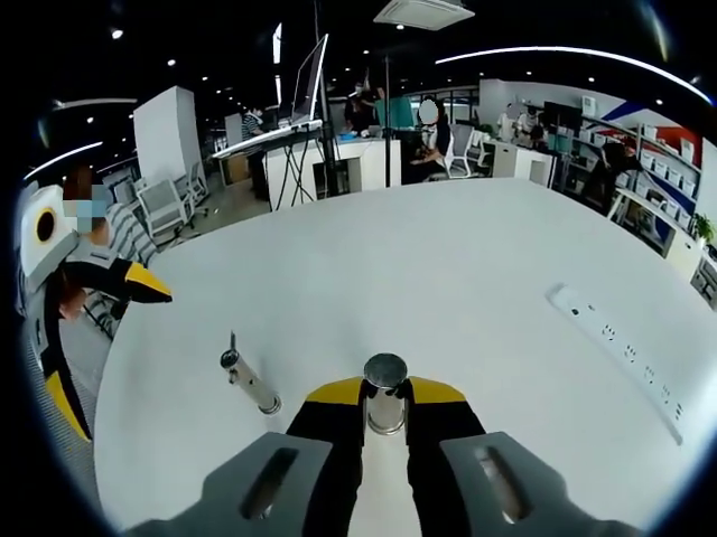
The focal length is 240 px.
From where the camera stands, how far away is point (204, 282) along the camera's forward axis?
0.899ft

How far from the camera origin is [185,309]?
9.06 inches

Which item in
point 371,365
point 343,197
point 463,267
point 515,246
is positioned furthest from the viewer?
point 343,197

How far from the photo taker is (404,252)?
0.310m

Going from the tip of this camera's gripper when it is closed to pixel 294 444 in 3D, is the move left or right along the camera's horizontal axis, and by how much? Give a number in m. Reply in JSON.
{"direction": "left", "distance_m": 0.026}

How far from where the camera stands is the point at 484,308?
220mm

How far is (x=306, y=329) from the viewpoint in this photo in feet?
0.686

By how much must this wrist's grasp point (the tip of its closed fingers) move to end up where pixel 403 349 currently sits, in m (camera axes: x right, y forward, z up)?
(0.021, 0.063, 0.000)

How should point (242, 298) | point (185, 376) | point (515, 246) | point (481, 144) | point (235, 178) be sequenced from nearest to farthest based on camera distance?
point (185, 376) < point (242, 298) < point (515, 246) < point (481, 144) < point (235, 178)

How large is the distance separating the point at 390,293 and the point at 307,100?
1.838 ft

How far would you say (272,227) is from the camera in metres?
0.401

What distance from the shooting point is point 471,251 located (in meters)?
0.307

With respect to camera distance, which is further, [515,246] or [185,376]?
[515,246]

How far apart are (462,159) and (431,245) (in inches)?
93.00

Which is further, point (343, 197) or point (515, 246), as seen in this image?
point (343, 197)

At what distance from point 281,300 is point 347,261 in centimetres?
9.8

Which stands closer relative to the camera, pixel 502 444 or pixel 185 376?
pixel 502 444

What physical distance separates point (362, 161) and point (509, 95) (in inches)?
177.88

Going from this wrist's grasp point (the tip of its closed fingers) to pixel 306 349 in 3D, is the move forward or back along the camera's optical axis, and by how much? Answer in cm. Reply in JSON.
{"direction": "forward", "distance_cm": 6.5}

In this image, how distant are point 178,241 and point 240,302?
2667 mm

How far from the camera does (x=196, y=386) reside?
15.0cm

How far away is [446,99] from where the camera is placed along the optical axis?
400.8 centimetres

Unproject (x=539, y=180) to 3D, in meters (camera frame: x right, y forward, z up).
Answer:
(2.543, 2.776, 1.442)

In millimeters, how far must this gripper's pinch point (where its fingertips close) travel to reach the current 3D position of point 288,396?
79

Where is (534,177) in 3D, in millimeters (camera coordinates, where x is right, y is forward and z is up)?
(2433, 2750, 1469)

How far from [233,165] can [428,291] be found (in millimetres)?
5124

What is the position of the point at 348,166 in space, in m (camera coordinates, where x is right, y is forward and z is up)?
(-0.221, 2.021, 1.000)
